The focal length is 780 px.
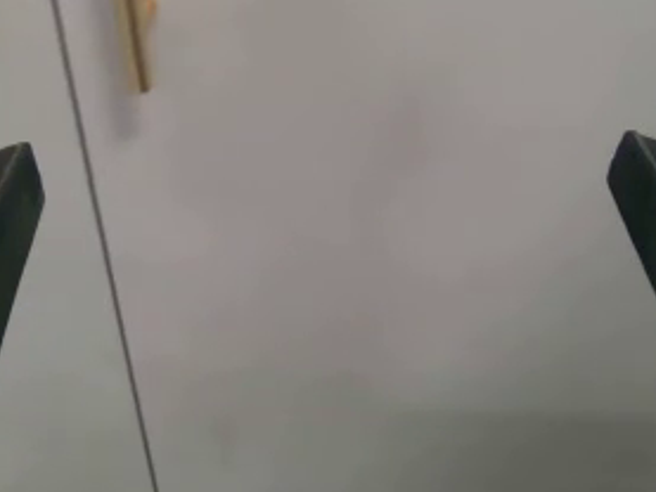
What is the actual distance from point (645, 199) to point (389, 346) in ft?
1.091

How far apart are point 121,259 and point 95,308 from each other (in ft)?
0.151

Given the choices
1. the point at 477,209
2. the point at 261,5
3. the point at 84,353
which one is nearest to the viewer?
the point at 261,5

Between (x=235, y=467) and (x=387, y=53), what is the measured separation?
1.138ft

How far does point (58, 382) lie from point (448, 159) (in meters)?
0.286

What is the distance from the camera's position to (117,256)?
396mm

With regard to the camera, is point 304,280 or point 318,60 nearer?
point 318,60

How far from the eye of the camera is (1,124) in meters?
0.334

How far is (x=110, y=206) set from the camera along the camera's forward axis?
37.1 cm

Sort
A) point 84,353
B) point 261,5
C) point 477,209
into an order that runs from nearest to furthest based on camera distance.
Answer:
point 261,5, point 477,209, point 84,353

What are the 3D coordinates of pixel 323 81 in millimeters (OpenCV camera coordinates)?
(-2, -69, 320)

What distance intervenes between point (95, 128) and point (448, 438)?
1.028ft

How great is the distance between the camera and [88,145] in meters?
0.344

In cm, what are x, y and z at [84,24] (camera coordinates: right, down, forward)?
(-9.8, -8.9, 30.0)

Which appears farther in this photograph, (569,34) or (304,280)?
(304,280)

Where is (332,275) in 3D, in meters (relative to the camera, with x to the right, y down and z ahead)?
(0.002, 0.015, 0.406)

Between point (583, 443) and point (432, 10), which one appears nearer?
point (432, 10)

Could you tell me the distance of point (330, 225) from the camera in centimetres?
38.0

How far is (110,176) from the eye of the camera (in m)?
0.356

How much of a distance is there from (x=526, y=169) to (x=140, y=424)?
12.19 inches

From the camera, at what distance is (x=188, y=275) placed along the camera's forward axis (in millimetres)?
407

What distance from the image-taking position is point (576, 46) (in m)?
0.308

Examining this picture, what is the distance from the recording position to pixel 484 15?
0.298m
